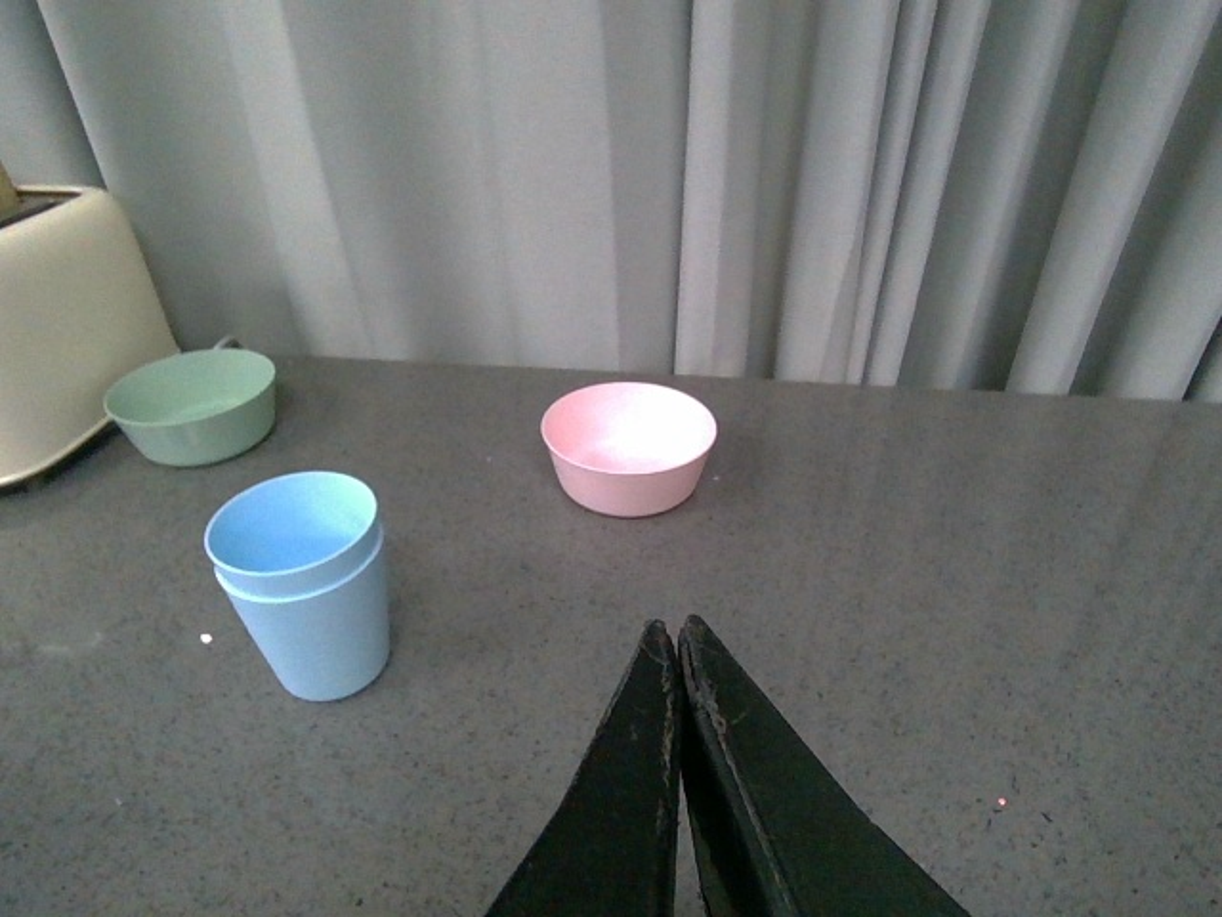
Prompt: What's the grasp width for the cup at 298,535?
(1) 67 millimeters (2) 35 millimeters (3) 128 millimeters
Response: 1

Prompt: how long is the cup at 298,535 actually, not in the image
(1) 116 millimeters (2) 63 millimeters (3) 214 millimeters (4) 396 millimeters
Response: 1

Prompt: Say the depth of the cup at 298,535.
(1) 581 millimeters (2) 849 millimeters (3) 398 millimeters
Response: 3

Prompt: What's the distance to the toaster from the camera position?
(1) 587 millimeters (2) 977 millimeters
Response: 1

